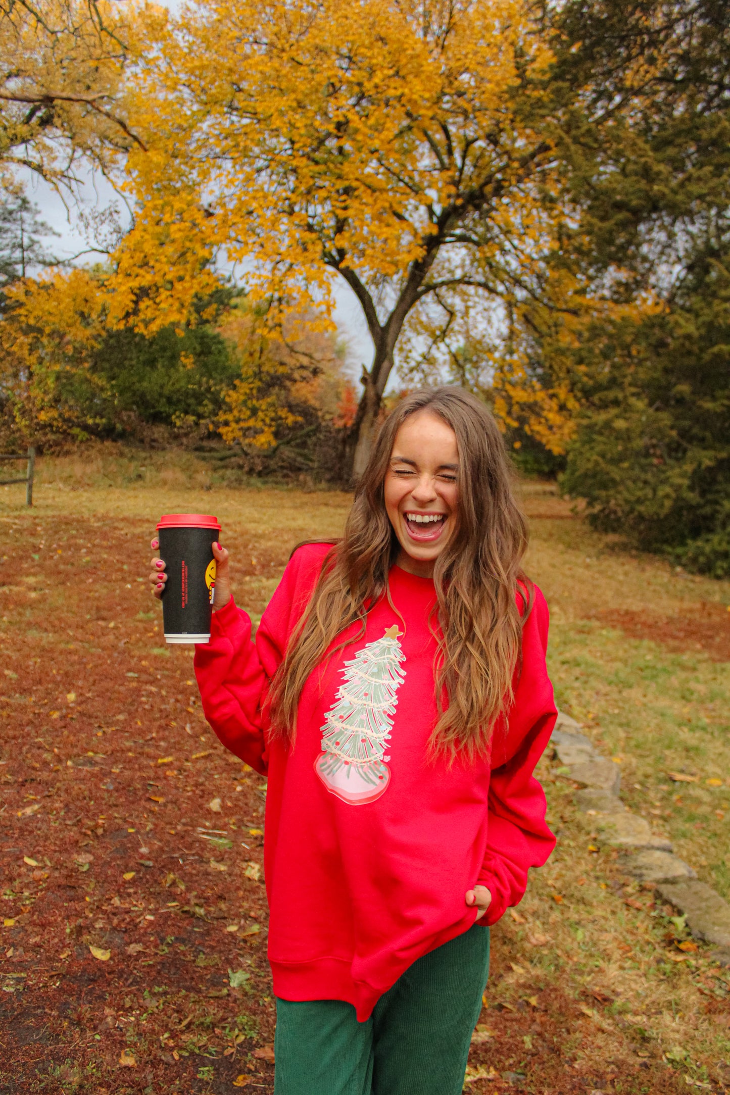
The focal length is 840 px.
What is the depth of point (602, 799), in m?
5.070
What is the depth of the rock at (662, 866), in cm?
435.2
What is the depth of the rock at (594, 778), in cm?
540.2
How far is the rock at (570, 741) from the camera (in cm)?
600.4
